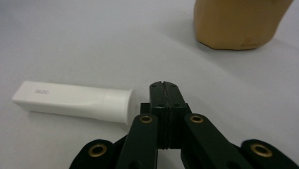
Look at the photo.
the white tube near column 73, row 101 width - 0.9 inches
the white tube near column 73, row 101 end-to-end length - 3.5 inches
